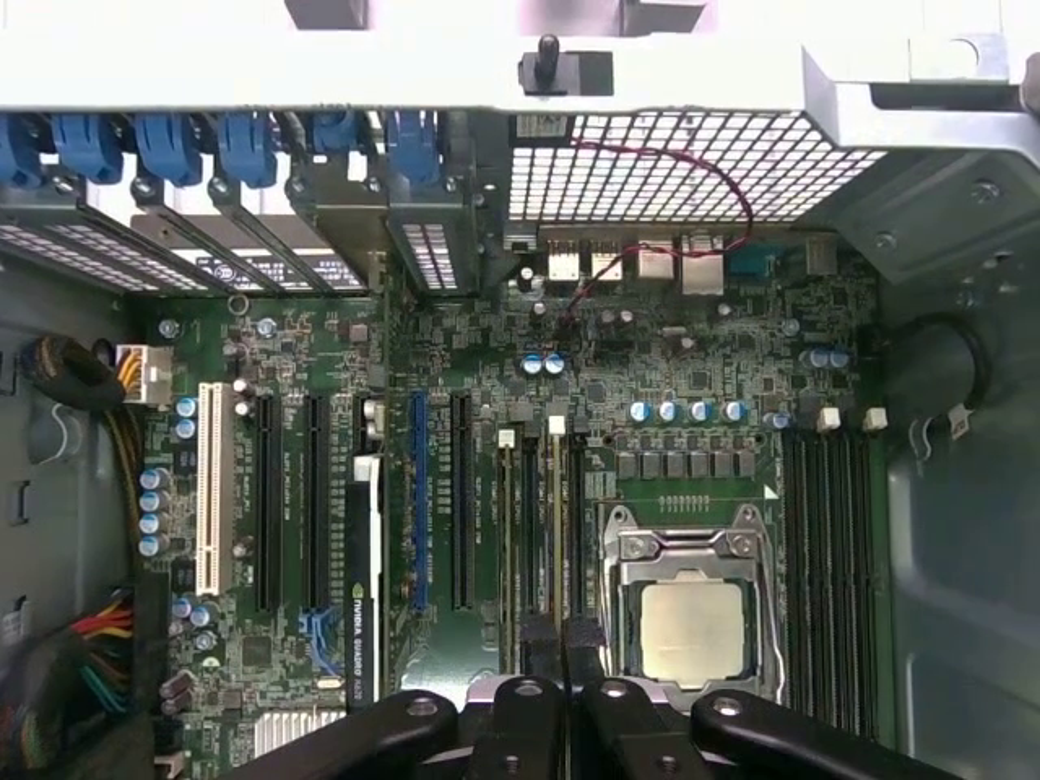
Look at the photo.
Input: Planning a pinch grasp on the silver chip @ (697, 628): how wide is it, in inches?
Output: Roughly 1.7 in
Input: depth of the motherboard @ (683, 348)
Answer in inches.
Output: Roughly 11.0 in
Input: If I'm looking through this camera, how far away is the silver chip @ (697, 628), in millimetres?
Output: Roughly 268 mm
